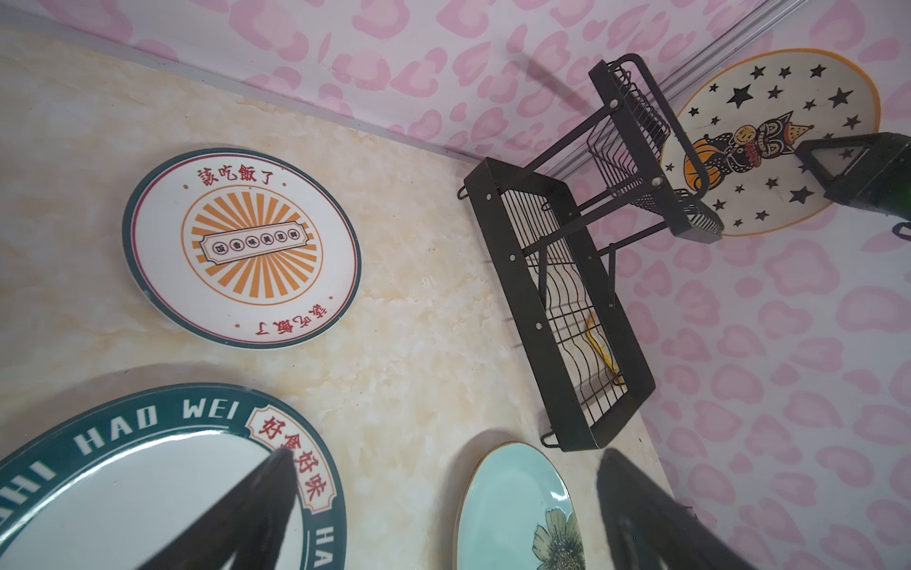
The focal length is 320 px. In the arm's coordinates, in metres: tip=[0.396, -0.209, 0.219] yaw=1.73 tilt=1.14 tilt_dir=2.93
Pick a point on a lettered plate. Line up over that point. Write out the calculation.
Lettered plate: at (242, 248)
Where the gripper would land: (264, 486)
Error right in the picture ≈ -0.064 m
Error up in the picture ≈ 0.167 m
Picture right, in the arm's axes = (cos(yaw), sin(yaw)) = (cos(1.73), sin(1.73)) = (-0.159, 0.987)
Picture up, in the arm's axes = (-sin(yaw), cos(yaw)) = (-0.987, -0.159)
Move = error right × picture right + error up × picture up = -0.064 × (-0.159, 0.987) + 0.167 × (-0.987, -0.159) = (-0.155, -0.090) m
Goal = tip + move = (0.396, -0.209) + (-0.155, -0.090) = (0.241, -0.299) m
Distance to move = √((-0.155)² + (-0.090)²) = 0.179 m
Lined up before the move (within 0.02 m)? 0.179 ≥ 0.02, so no
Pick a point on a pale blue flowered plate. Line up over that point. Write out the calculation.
Pale blue flowered plate: at (517, 527)
Where the gripper would land: (264, 486)
Error right in the picture ≈ 0.270 m
Error up in the picture ≈ -0.036 m
Picture right, in the arm's axes = (cos(yaw), sin(yaw)) = (cos(1.73), sin(1.73)) = (-0.159, 0.987)
Picture up, in the arm's axes = (-sin(yaw), cos(yaw)) = (-0.987, -0.159)
Move = error right × picture right + error up × picture up = 0.270 × (-0.159, 0.987) + (-0.036) × (-0.987, -0.159) = (-0.007, 0.272) m
Goal = tip + move = (0.396, -0.209) + (-0.007, 0.272) = (0.389, 0.063) m
Distance to move = √((-0.007)² + 0.272²) = 0.272 m
Lined up before the move (within 0.02 m)? 0.272 ≥ 0.02, so no
